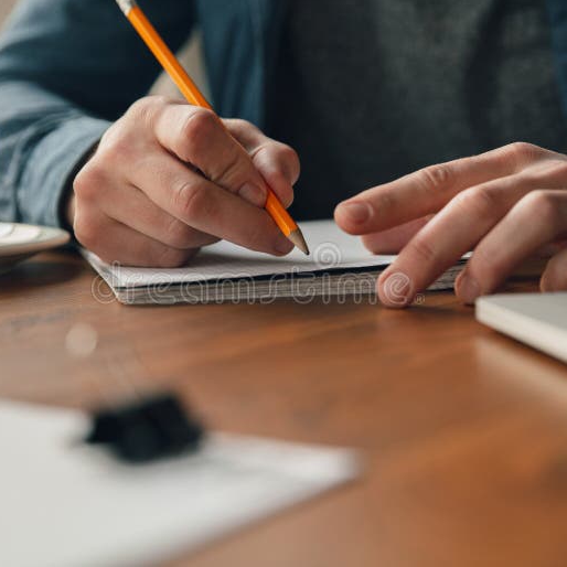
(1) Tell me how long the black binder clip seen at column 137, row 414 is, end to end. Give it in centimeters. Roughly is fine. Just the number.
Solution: 5
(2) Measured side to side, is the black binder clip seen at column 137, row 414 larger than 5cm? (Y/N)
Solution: N
